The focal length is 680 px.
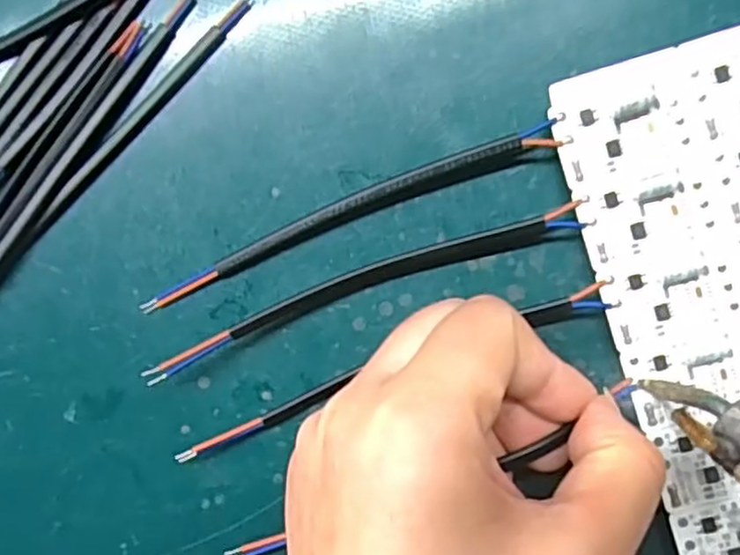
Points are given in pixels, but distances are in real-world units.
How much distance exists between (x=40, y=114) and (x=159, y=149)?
40 mm

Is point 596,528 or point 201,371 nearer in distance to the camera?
point 596,528

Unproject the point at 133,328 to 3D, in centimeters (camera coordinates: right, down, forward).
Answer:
(-7.9, 1.7, 22.7)

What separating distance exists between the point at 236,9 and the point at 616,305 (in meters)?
0.151

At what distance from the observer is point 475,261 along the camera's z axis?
0.218 metres

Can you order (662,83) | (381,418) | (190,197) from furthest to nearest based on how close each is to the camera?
(190,197) > (662,83) > (381,418)

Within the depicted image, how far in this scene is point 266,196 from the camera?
0.728 ft

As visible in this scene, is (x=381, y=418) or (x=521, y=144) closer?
(x=381, y=418)

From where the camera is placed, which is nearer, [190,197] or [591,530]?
[591,530]

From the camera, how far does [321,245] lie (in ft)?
0.728

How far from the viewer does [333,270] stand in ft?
0.726

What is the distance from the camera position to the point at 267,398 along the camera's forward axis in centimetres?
22.5

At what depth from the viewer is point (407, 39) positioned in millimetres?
216

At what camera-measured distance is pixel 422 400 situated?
15.6 cm

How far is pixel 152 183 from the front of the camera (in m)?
0.224

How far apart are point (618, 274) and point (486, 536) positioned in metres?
0.093

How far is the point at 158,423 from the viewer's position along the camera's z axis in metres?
0.228

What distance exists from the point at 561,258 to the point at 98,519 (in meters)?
0.176

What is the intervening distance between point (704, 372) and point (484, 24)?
0.126 meters

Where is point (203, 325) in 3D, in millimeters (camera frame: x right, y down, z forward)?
(-55, 16, 225)

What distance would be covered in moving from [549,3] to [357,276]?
10.4cm

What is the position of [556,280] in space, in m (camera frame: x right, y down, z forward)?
(0.059, 0.001, 0.217)

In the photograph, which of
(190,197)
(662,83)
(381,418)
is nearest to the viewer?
(381,418)
